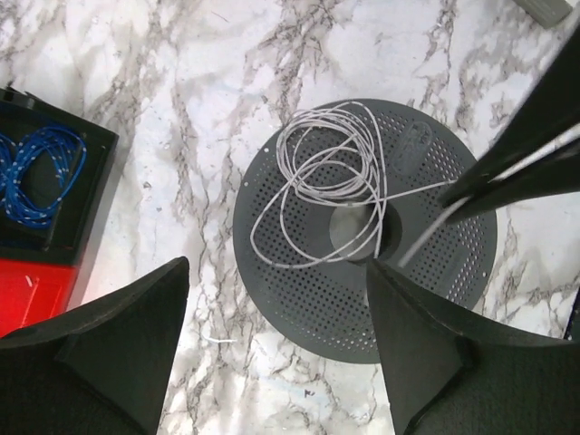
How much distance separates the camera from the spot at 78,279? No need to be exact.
329 millimetres
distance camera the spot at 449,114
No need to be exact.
339 millimetres
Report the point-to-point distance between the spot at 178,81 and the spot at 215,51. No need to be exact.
46 millimetres
